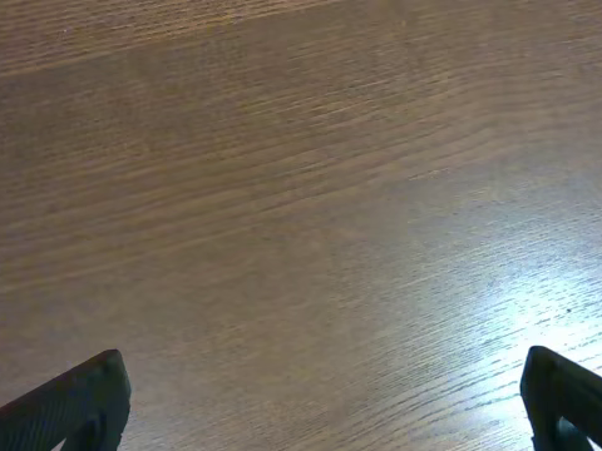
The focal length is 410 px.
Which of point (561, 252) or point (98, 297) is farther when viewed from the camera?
point (561, 252)

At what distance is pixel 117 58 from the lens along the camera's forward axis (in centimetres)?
21.1

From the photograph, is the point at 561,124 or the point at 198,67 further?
the point at 561,124

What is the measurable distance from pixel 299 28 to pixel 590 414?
21.3 centimetres

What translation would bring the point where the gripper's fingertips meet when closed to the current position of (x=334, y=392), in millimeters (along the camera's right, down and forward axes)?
(15, 67, 150)

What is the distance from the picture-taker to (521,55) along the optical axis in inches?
9.29

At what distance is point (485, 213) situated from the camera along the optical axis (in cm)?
24.4

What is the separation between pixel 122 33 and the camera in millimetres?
210

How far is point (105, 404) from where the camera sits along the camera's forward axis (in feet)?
0.290

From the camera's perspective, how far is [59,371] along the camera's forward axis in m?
0.225

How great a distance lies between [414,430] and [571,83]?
0.241 metres

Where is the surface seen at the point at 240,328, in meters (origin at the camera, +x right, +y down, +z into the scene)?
(-0.034, 0.059, 0.234)

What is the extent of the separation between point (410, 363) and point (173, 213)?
16.7 cm

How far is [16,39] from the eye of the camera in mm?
205

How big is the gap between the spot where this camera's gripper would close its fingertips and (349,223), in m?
0.146

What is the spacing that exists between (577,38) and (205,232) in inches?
10.00

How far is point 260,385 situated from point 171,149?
14.2 centimetres

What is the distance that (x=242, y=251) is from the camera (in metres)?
0.229

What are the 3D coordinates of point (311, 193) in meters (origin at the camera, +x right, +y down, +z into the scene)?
(0.006, -0.018, 0.230)

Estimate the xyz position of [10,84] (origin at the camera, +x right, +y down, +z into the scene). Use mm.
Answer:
(-141, -69, 207)

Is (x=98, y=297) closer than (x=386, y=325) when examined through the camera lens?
Yes

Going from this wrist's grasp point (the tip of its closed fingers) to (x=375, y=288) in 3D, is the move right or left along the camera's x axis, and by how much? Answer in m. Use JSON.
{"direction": "right", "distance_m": 0.039}

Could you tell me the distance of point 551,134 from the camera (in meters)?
0.244

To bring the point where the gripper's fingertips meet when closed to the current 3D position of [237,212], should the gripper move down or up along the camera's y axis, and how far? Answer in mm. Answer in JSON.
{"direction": "up", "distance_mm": 41}

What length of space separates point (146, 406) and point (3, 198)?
0.132 meters
